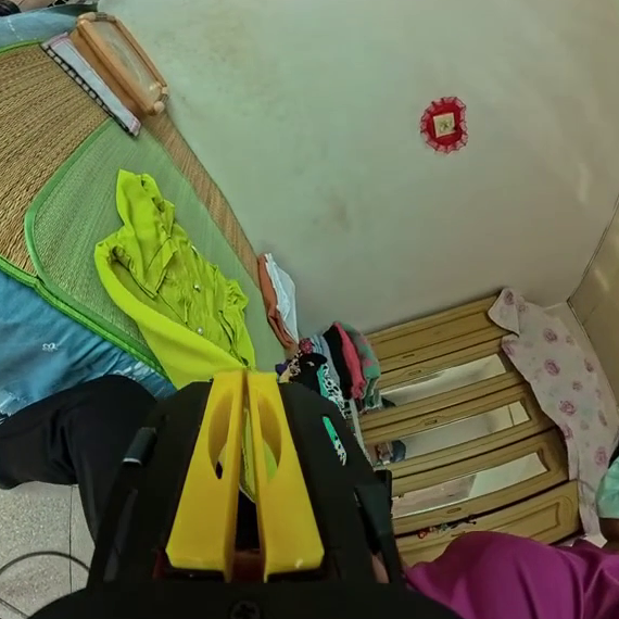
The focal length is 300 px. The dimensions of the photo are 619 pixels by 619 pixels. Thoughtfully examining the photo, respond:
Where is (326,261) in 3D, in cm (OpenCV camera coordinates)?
(10.7, -30.1, 191.5)

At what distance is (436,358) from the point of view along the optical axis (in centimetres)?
226.9

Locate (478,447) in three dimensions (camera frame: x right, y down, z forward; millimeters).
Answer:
(1239, 879, 1850)

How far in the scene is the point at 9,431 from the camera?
0.37 m

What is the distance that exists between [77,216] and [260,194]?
1.16 meters

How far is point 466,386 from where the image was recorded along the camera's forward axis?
211.4 centimetres

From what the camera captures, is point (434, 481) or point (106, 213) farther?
point (434, 481)

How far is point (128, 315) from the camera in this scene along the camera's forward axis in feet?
1.53

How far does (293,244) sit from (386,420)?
54.96 inches

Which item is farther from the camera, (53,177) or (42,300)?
(53,177)

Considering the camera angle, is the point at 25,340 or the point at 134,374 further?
the point at 134,374

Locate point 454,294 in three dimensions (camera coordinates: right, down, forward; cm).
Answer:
(118.1, -16.2, 240.4)

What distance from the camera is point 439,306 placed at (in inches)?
98.71

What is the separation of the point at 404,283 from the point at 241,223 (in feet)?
4.04

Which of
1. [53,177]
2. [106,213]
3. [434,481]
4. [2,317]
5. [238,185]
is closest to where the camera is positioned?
[2,317]

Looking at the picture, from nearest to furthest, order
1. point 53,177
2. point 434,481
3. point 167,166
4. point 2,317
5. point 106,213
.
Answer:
point 2,317
point 53,177
point 106,213
point 167,166
point 434,481

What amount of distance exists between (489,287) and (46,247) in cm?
277.4

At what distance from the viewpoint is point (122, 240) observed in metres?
0.51

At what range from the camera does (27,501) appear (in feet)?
1.60

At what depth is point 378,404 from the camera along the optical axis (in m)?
2.28

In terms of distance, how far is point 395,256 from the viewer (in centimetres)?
198.5

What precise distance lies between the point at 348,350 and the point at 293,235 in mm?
790

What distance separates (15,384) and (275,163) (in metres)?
1.36
